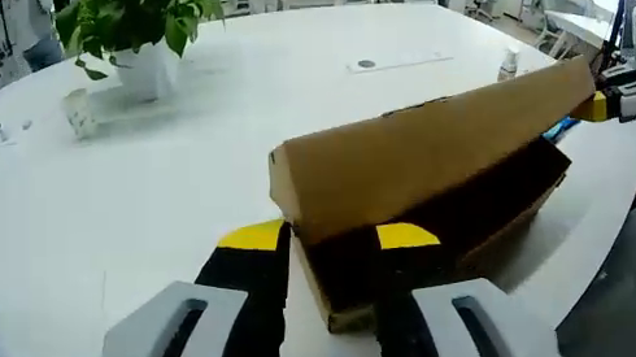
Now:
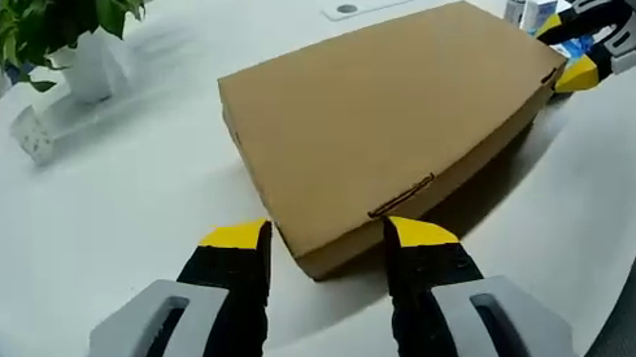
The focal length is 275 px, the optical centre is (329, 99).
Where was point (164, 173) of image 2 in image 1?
[198, 165]
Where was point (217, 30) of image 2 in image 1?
[255, 64]
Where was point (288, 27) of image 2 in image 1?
[315, 73]
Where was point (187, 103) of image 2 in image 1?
[224, 118]
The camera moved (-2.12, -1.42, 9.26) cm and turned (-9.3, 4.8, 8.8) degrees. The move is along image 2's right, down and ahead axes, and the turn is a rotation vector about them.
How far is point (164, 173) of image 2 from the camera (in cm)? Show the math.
Match in image 1: (198, 165)
Lens distortion: too large to triangulate
Depth by eye ≈ 24.9 cm
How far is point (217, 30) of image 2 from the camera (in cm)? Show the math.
Match in image 1: (255, 64)
Lens distortion: too large to triangulate
Depth by eye ≈ 49.2 cm
